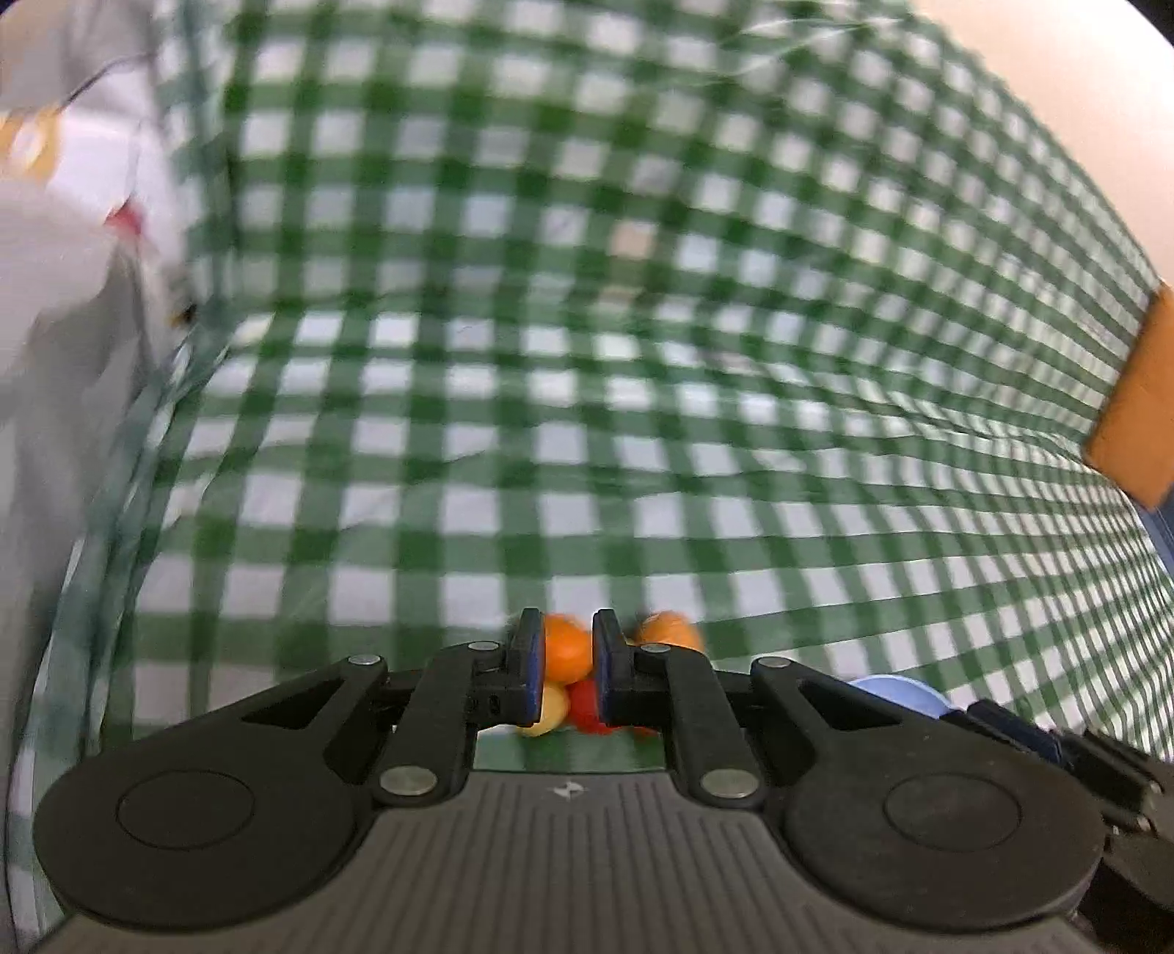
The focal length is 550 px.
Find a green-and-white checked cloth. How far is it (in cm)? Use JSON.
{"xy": [739, 316], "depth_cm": 50.0}
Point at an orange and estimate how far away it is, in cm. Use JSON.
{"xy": [569, 643], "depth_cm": 27.4}
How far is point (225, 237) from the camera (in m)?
0.297
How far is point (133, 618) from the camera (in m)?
0.218
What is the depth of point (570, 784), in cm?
6.0
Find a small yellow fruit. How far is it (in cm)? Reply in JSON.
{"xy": [556, 717], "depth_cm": 25.9}
